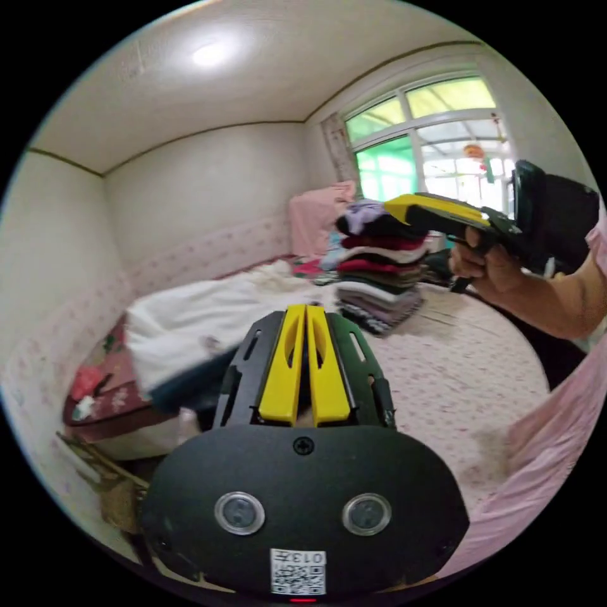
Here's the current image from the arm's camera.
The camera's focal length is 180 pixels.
Check which of the point at 458,303 and the point at 435,405 is farther from the camera. Answer in a sentence. Answer: Between the point at 435,405 and the point at 458,303, the one that lies farther from the camera is the point at 458,303.
Depth of the point at 454,393 from the viewer, in cm? Answer in a sentence. Answer: From the viewpoint of this photo, the point at 454,393 is 45.3 cm away.
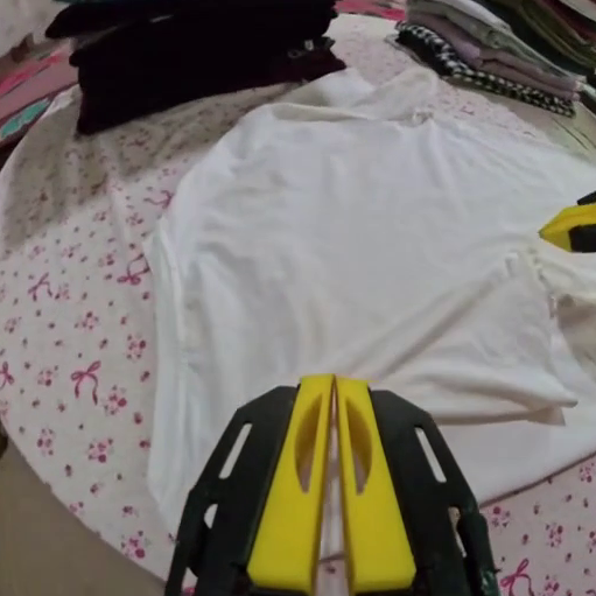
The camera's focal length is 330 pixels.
Check which of the point at 225,366 and the point at 414,172 is farther from the camera. Answer in a sentence. Answer: Between the point at 414,172 and the point at 225,366, the one that lies farther from the camera is the point at 414,172.
Depth of the point at 507,428 from the viewer, in cm? Answer in a sentence. Answer: From the viewpoint of this photo, the point at 507,428 is 21.7 cm away.
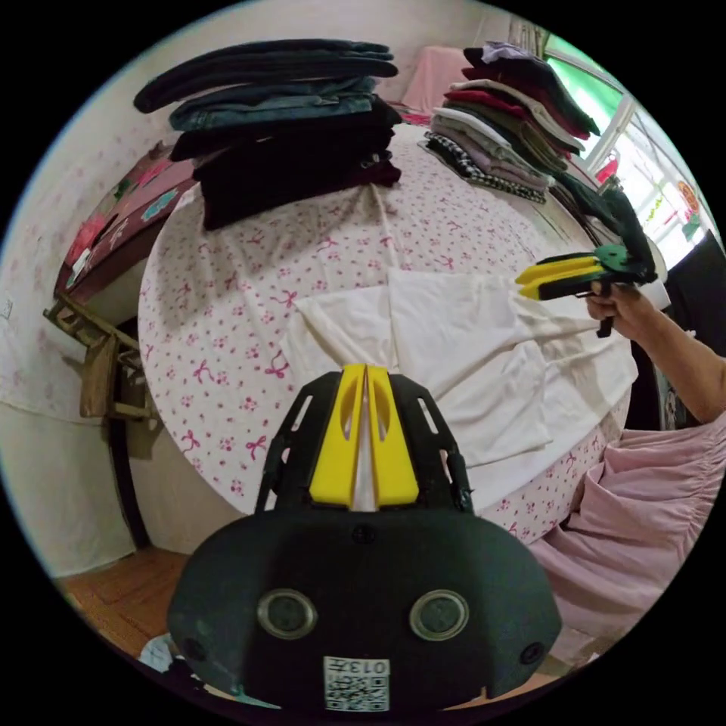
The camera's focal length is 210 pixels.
Check which of the point at 479,413 and the point at 285,274 is farther from the camera. Answer in a sentence. Answer: Between the point at 285,274 and the point at 479,413, the one that lies farther from the camera is the point at 285,274.
Depth of the point at 518,382 from the viewer, in cm? Answer in a sentence. Answer: From the viewpoint of this photo, the point at 518,382 is 28.4 cm away.
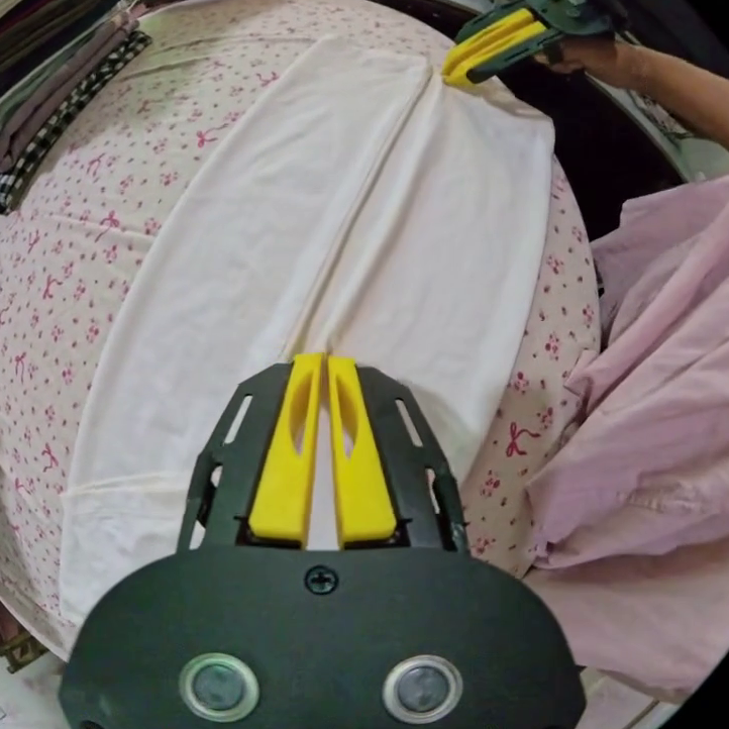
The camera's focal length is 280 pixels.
Check which of the point at 214,128 and the point at 84,432 is farther from the camera. Answer in a sentence. Answer: Between the point at 84,432 and the point at 214,128, the one that lies farther from the camera is the point at 214,128.
Depth of the point at 448,307 from the viewer, in cm? Answer in a sentence. Answer: From the viewpoint of this photo, the point at 448,307 is 23.4 cm away.
